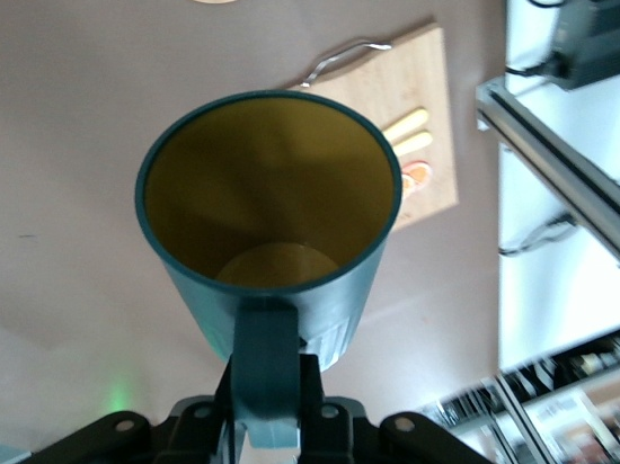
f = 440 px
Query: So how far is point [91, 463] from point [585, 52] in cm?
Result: Approx. 67.1 cm
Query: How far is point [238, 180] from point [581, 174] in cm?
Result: Approx. 46.3 cm
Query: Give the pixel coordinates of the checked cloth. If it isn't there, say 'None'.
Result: None
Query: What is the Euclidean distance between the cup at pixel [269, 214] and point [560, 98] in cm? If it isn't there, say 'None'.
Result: Approx. 66.4 cm
